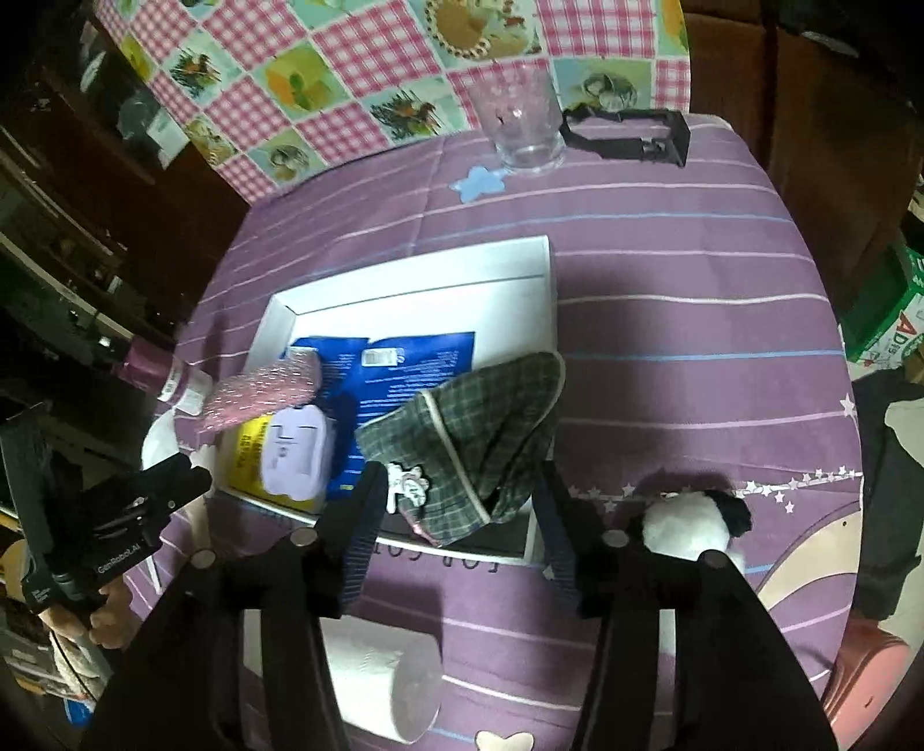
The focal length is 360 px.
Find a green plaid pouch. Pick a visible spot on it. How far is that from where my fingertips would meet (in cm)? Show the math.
Where the fingertips would meet: pixel (460, 478), depth: about 12.9 cm
Green plaid pouch: pixel (479, 434), depth: about 15.1 cm
Forward = object depth - fingertip depth = 15.1 - 12.9 = 2.2 cm
Right of the fingertips: about 0.8 cm
Down from the fingertips: about -1.4 cm
Total distance = sqrt(forward^2 + right^2 + down^2) = sqrt(2.2^2 + 0.8^2 + (-1.4)^2) = 2.7 cm
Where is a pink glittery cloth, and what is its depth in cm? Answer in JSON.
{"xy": [290, 382], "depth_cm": 24.1}
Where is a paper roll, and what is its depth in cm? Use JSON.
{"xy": [386, 673], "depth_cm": 12.2}
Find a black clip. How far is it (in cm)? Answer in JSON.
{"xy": [669, 149], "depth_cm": 23.7}
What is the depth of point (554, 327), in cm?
19.5
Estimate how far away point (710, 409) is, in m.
0.169
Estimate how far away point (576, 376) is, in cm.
21.2
